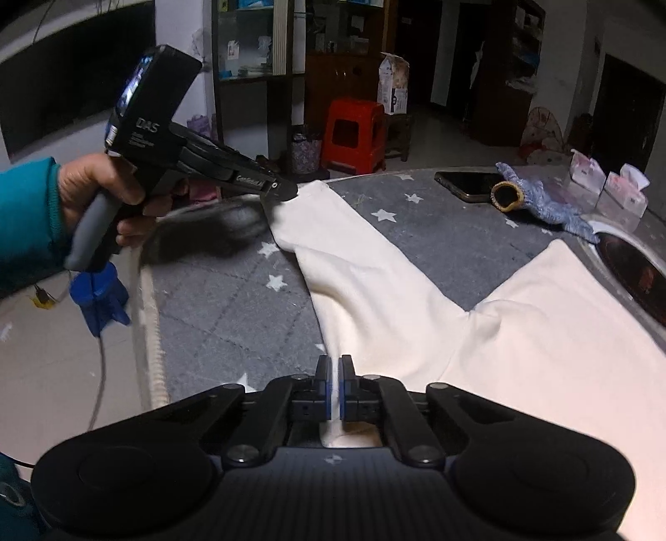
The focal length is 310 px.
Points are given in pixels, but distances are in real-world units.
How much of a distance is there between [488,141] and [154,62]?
4.021m

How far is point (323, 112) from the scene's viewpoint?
183.4 centimetres

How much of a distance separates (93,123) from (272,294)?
1.818m

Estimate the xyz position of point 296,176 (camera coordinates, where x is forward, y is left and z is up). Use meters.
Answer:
(1.793, 0.220, 0.679)

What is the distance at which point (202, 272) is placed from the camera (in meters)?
0.237

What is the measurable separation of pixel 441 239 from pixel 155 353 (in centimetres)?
26.3

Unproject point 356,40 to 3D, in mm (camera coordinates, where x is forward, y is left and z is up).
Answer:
(1724, -171, 1812)

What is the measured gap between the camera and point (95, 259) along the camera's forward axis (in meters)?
0.196

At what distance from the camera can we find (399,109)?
193.0 cm

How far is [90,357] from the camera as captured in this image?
0.864 meters

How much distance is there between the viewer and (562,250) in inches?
10.33

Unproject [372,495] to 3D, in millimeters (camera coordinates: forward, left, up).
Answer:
(45, -7, -36)

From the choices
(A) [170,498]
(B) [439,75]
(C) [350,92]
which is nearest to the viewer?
(A) [170,498]

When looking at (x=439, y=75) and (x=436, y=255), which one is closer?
(x=436, y=255)

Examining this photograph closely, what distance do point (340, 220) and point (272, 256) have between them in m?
0.072

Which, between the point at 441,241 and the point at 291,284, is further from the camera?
the point at 441,241

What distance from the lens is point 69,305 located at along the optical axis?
1019 mm

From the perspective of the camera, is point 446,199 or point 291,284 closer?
point 291,284

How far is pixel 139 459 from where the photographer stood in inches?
1.84

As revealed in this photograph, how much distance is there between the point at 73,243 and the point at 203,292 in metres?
0.121

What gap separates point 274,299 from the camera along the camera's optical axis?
0.719 ft

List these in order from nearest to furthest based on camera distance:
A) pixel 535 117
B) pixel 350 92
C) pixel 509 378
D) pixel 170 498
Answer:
pixel 170 498 < pixel 509 378 < pixel 350 92 < pixel 535 117

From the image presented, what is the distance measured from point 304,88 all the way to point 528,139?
10.330 feet
